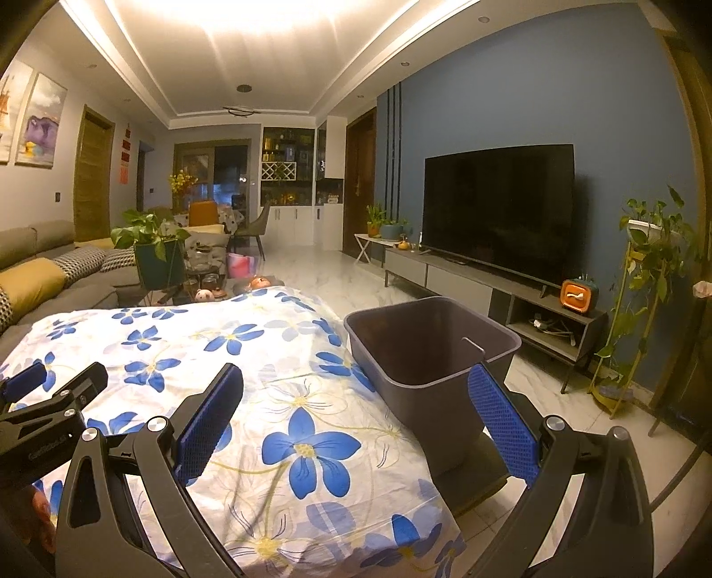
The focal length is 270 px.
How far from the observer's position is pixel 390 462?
25.1 centimetres

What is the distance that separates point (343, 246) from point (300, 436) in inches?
181.50

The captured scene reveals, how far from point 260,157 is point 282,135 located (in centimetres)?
60.3

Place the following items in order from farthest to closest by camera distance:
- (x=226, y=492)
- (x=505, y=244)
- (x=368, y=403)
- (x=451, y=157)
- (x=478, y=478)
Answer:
(x=451, y=157) > (x=505, y=244) > (x=478, y=478) > (x=368, y=403) > (x=226, y=492)

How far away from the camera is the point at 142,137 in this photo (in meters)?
3.047

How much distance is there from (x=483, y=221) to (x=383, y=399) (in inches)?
71.00

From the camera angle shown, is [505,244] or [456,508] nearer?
[456,508]

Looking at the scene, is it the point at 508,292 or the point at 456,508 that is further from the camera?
the point at 508,292

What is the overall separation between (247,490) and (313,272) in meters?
3.159

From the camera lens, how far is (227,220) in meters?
3.311

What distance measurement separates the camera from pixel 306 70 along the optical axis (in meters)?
2.714

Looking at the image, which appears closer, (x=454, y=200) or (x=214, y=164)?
(x=454, y=200)

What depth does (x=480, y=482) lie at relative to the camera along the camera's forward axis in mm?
394

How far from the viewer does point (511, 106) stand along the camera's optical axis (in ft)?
4.747

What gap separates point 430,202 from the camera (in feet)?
7.548

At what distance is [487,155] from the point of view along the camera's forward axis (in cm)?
161.4

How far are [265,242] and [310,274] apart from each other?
221.7 cm

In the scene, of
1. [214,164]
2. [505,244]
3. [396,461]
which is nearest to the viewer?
[396,461]

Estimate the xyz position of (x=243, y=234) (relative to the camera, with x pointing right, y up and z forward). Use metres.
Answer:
(-1.565, 0.816, 3.574)

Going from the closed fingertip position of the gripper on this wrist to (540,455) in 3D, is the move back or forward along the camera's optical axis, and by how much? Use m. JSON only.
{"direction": "back", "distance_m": 0.072}

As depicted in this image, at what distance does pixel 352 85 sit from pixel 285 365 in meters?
3.926

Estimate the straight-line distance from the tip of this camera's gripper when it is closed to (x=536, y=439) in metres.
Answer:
0.087

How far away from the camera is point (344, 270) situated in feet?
11.306

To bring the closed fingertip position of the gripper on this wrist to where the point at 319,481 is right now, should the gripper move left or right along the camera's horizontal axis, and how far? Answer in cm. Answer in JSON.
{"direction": "left", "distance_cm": 3.5}

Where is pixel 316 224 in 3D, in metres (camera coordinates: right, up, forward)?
(-0.748, 1.286, 5.094)

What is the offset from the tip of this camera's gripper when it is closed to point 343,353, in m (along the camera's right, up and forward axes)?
(-0.021, -0.065, 0.319)

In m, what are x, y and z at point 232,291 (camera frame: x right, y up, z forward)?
(-0.520, 0.004, 1.081)
